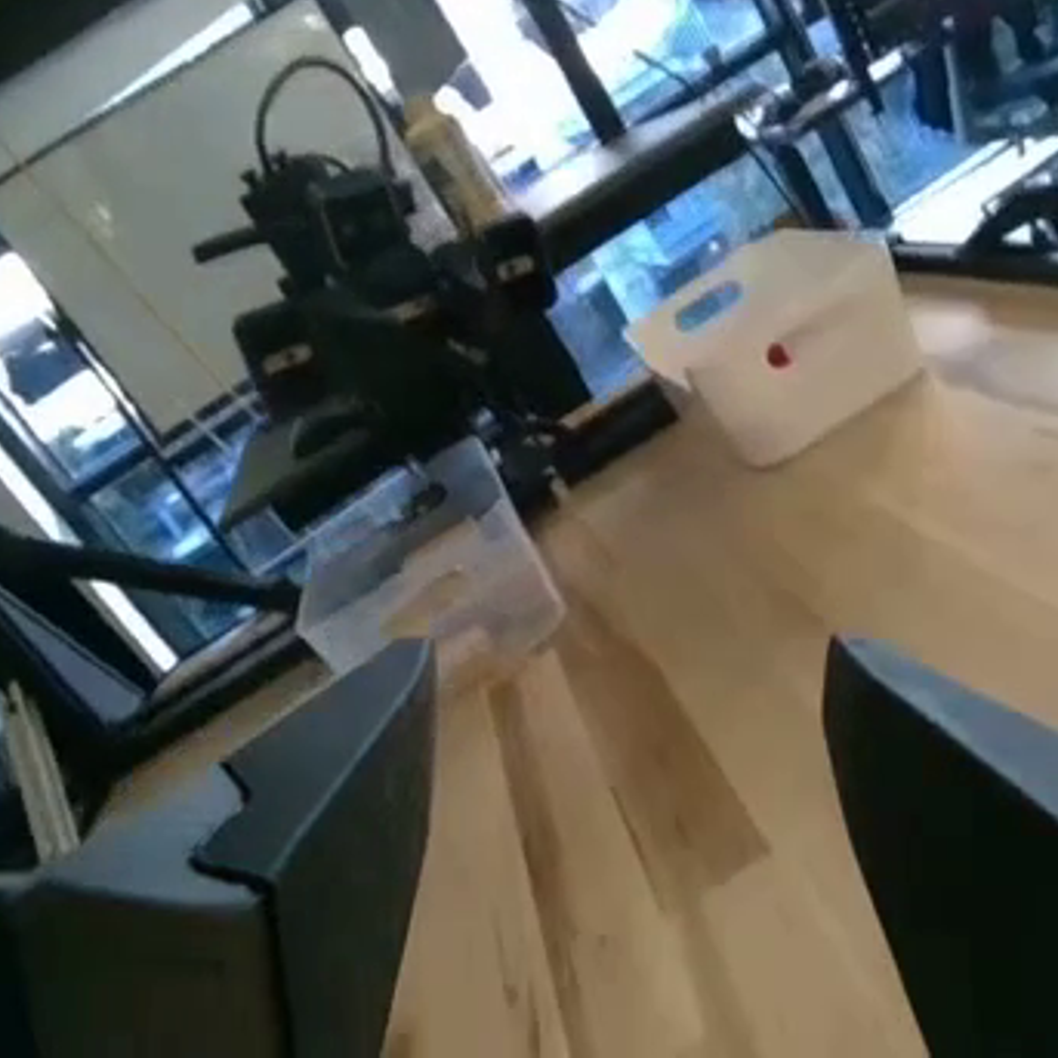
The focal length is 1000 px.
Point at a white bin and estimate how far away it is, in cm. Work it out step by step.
Location: (778, 343)
Edge pixels: (695, 399), (893, 269)
Apparent span = √((893 − 695)² + (399 − 269)²) = 237 px
Real span ≈ 13.5 cm
Distance from the camera = focal length × real span ÷ apparent span = 1000 × 13.5 ÷ 237 = 57.0 cm
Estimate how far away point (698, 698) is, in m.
0.443
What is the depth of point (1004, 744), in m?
0.078
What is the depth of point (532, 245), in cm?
60.6
